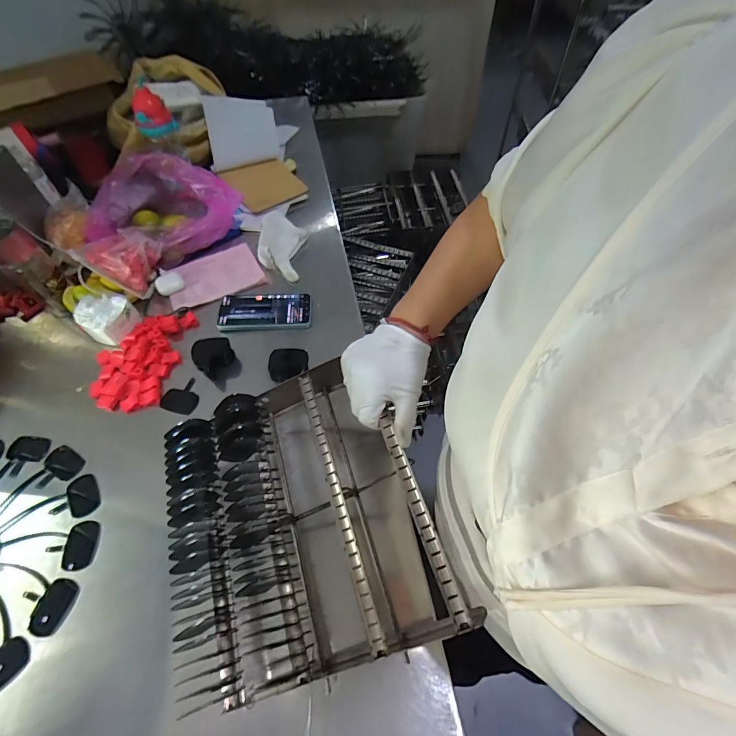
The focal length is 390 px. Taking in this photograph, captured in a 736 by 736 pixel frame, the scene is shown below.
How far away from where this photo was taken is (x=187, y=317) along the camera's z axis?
66.9cm

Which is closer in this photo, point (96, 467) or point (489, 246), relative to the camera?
point (489, 246)

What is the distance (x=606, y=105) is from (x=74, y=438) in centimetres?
72.1

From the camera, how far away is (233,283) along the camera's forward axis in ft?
2.418

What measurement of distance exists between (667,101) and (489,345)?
153mm

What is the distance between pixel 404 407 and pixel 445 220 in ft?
3.640

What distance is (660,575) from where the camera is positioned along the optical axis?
0.190 meters

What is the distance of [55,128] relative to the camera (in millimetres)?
781

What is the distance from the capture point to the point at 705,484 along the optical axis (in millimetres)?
169

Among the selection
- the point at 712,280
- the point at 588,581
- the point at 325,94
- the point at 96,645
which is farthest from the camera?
the point at 325,94

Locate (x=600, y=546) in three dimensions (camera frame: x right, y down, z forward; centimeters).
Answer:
(12.7, 9.7, 21.0)

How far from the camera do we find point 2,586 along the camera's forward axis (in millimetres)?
471

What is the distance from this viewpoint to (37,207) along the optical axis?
0.734m

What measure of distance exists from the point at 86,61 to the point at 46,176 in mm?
269

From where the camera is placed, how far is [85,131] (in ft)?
2.691

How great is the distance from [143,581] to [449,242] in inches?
21.43

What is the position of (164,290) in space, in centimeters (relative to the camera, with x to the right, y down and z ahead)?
(-37.8, -14.4, 71.8)

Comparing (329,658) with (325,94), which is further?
(325,94)

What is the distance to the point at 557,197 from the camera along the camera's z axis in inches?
9.28

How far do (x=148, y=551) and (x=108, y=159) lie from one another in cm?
88.3

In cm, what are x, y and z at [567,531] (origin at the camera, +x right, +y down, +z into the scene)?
(11.5, 9.5, 22.3)

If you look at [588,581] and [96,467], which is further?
[96,467]

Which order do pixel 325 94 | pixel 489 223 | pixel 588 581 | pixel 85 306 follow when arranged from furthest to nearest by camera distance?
pixel 325 94 → pixel 85 306 → pixel 489 223 → pixel 588 581
